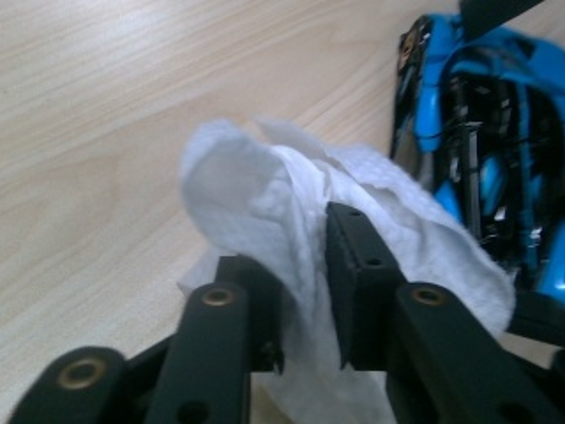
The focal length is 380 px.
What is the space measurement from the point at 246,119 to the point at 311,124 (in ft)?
0.090

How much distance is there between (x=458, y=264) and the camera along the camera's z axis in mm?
100

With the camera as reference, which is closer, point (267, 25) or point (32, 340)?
point (32, 340)

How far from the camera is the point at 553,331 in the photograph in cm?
10.4

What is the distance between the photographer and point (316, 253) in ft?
0.288

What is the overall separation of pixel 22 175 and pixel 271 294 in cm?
11.3

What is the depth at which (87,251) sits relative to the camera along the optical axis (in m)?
0.127

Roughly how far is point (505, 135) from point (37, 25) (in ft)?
0.641

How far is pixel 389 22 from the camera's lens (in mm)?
197

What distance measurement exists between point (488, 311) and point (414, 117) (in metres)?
0.077

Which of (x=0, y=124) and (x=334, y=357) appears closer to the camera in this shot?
(x=334, y=357)

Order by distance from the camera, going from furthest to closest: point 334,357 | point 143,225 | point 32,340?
point 143,225 > point 32,340 > point 334,357

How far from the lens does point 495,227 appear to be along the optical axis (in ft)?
0.392

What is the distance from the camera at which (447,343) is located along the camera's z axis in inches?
2.07

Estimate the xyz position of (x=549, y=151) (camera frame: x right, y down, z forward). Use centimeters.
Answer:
(8.8, -2.0, 13.0)

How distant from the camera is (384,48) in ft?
0.616

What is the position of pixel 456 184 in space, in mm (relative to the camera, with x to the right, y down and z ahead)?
(55, -9, 125)
